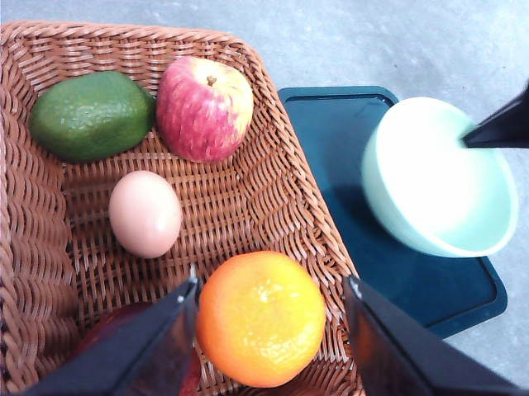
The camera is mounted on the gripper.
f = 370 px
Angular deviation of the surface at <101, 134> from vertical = 20 degrees
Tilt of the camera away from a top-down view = 34 degrees
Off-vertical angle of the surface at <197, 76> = 78 degrees
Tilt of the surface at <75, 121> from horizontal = 37 degrees
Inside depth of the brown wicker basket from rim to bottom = 54 mm
